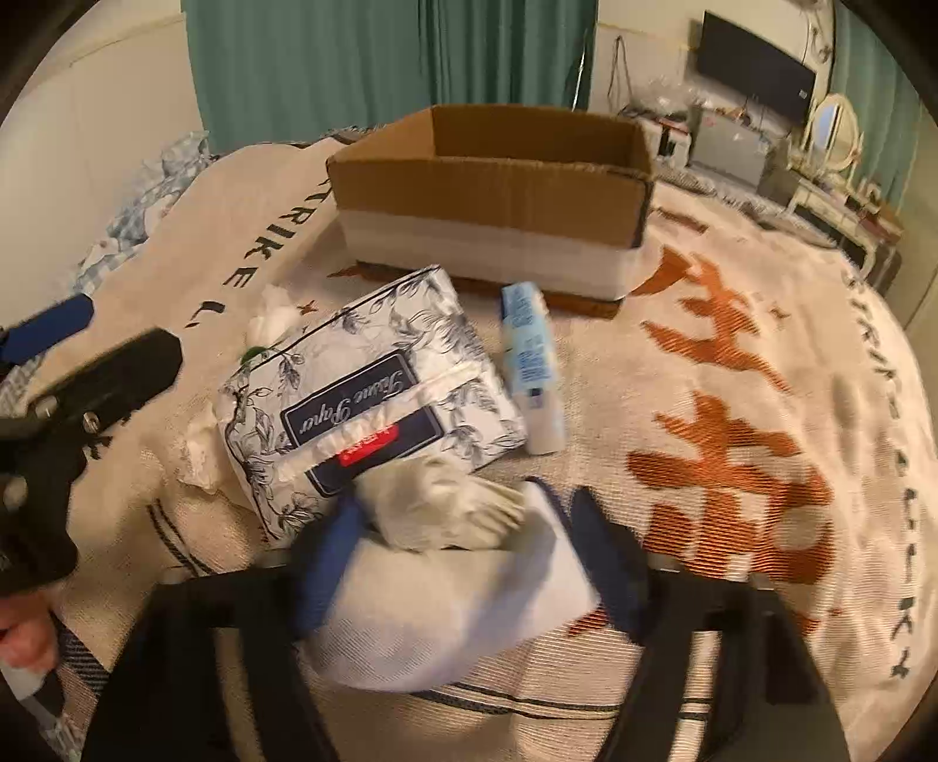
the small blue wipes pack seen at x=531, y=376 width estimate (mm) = 22
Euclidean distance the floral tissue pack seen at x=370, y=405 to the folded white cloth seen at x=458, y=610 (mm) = 74
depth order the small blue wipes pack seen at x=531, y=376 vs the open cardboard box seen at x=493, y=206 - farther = open cardboard box
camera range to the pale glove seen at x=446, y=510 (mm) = 98
